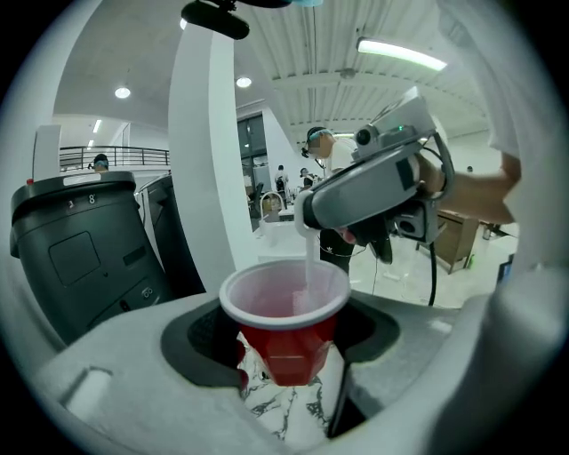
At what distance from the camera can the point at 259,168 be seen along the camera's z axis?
4.733 metres

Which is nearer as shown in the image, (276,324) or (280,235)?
(276,324)

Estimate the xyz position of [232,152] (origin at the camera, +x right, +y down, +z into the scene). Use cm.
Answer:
(-22.0, -31.1, 50.0)

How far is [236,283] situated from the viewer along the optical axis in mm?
76

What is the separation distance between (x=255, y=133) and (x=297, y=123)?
6.410 ft

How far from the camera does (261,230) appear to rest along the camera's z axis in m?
1.197

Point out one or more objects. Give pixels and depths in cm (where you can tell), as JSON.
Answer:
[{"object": "cup", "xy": [286, 341], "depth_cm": 5.3}, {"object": "thin white brush handle", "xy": [308, 266]}]

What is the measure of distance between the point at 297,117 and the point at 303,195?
13.097 ft

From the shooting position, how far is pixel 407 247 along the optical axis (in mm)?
1998

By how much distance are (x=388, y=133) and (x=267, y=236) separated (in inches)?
41.29

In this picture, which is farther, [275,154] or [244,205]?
[275,154]

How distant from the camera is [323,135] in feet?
2.688

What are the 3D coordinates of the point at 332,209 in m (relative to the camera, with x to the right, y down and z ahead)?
(0.026, -0.010, 0.072)

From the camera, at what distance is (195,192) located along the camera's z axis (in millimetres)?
443

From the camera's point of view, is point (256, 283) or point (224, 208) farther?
point (224, 208)

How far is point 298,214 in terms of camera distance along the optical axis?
8.2cm

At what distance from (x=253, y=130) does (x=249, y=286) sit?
5.861m

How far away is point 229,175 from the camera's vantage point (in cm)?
48.9
